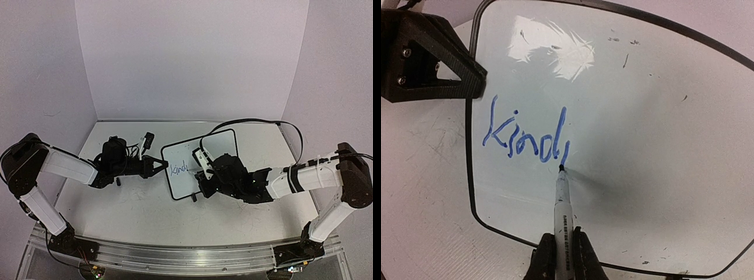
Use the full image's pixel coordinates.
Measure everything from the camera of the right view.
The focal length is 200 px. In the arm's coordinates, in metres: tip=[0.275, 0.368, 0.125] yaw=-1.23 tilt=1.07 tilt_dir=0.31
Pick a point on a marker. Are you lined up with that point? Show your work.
Marker: pixel (563, 210)
Where the gripper would land if lowered straight down: (567, 242)
Error right in the picture ≈ -0.003 m
Error up in the picture ≈ 0.017 m
Picture right, in the arm's axes = (cos(yaw), sin(yaw)) = (cos(-1.23), sin(-1.23)) = (0.334, -0.942)
Picture up, in the arm's axes = (-sin(yaw), cos(yaw)) = (0.942, 0.334)
Move = error right × picture right + error up × picture up = -0.003 × (0.334, -0.942) + 0.017 × (0.942, 0.334) = (0.015, 0.009) m
Target = tip + move = (0.275, 0.368) + (0.015, 0.009) = (0.290, 0.377) m
Distance to move = √(0.015² + 0.009²) = 0.017 m
Lined up (within 0.02 m)? 0.017 < 0.02, so yes
